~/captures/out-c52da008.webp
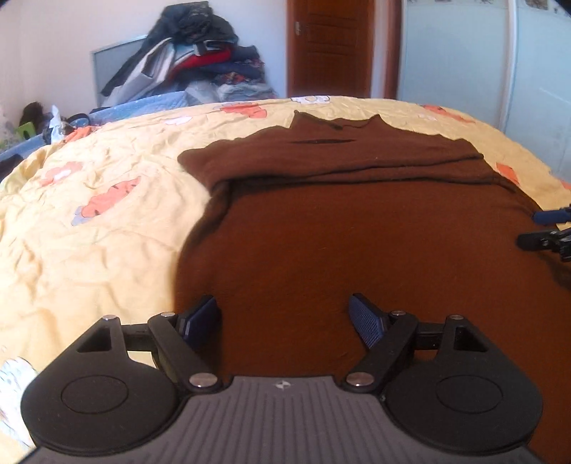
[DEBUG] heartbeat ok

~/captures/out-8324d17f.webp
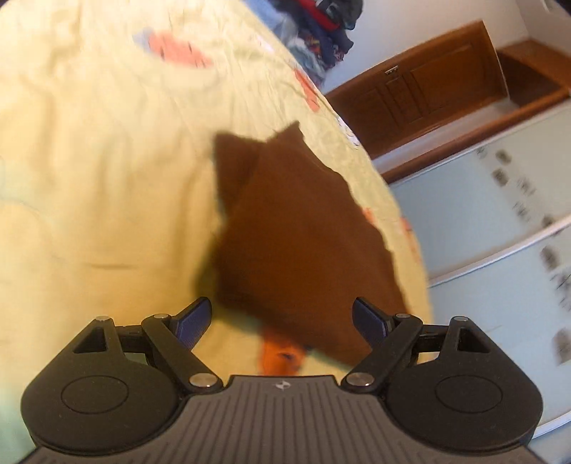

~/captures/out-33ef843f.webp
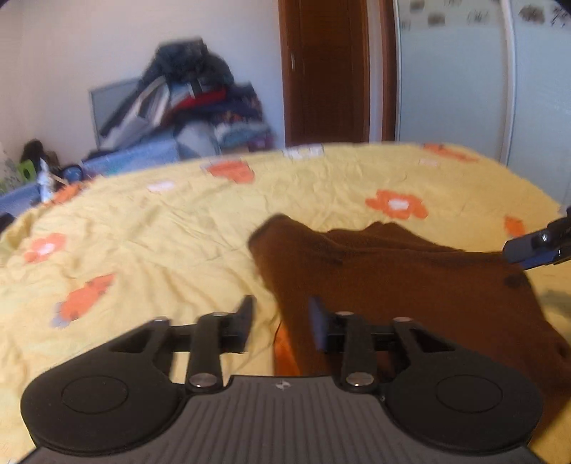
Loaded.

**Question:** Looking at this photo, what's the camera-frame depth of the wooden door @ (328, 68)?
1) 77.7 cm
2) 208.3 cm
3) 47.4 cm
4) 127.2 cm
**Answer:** 2) 208.3 cm

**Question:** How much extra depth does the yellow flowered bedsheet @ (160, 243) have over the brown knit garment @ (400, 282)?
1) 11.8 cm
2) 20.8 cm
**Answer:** 1) 11.8 cm

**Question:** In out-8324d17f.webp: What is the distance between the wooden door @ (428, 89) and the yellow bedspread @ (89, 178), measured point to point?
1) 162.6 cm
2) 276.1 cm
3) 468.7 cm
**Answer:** 2) 276.1 cm

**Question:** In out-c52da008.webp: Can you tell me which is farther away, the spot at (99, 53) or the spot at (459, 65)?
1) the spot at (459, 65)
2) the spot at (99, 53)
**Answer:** 2) the spot at (99, 53)

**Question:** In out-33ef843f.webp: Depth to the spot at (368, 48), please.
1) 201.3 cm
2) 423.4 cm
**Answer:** 1) 201.3 cm

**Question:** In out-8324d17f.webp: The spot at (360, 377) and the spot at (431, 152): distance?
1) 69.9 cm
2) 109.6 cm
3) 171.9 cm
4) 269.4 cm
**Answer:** 3) 171.9 cm

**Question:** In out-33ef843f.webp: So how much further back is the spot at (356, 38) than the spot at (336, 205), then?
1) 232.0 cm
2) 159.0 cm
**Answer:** 2) 159.0 cm

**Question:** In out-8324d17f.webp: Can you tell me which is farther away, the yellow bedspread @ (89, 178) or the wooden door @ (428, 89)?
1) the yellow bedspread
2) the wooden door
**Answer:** 2) the wooden door

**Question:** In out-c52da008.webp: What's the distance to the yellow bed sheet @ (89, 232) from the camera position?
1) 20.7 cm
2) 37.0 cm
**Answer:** 1) 20.7 cm

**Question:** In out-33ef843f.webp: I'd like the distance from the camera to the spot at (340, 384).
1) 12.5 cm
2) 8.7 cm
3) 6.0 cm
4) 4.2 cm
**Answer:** 3) 6.0 cm

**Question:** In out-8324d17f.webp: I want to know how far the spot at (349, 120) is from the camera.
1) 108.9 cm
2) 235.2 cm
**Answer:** 2) 235.2 cm

